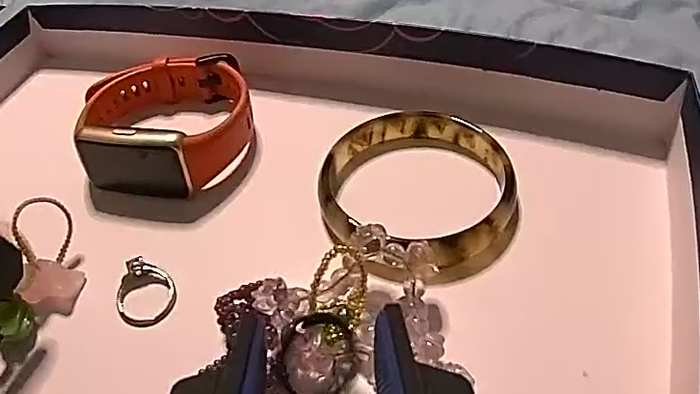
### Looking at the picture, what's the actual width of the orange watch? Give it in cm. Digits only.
6.2

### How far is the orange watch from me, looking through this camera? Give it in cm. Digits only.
19.0

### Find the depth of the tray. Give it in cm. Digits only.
14.4

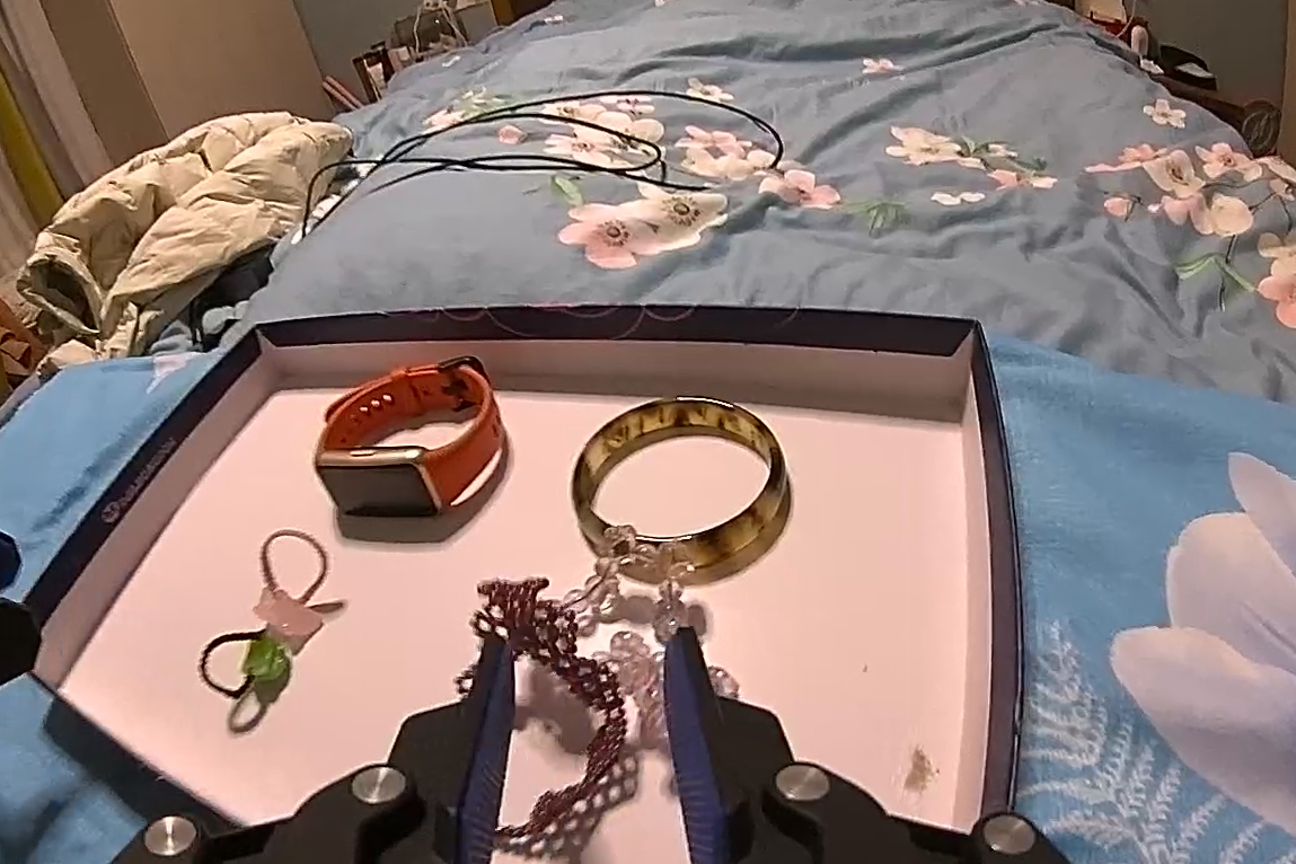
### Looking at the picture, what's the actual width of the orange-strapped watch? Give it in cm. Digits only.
6.2

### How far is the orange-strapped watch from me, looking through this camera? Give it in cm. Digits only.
20.9

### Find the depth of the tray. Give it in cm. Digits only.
15.7

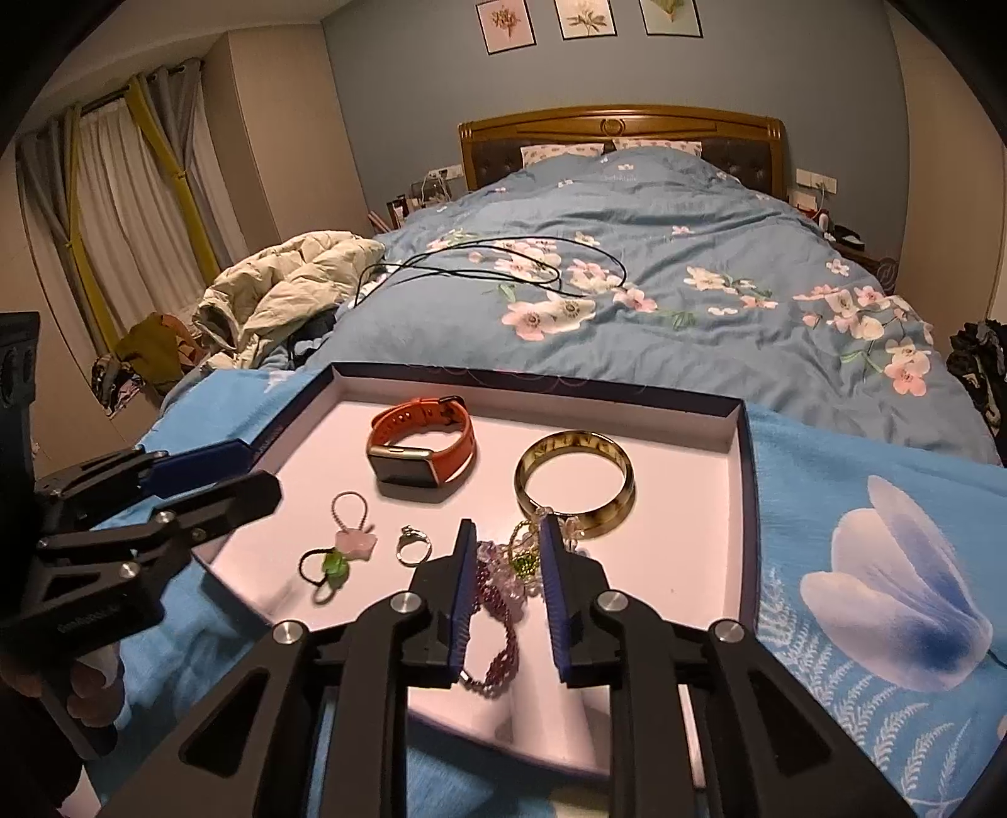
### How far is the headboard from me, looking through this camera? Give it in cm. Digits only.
122.4

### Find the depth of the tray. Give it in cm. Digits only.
16.1

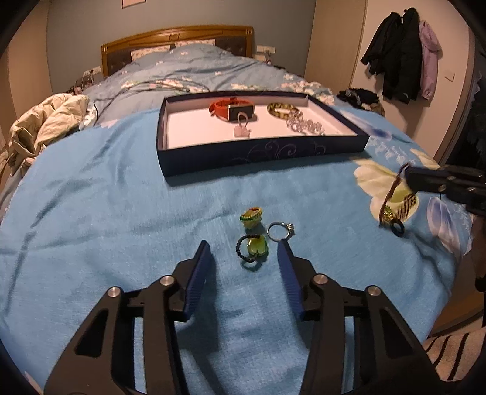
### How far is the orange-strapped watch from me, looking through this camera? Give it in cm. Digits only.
25.7

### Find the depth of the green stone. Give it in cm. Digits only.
12.9

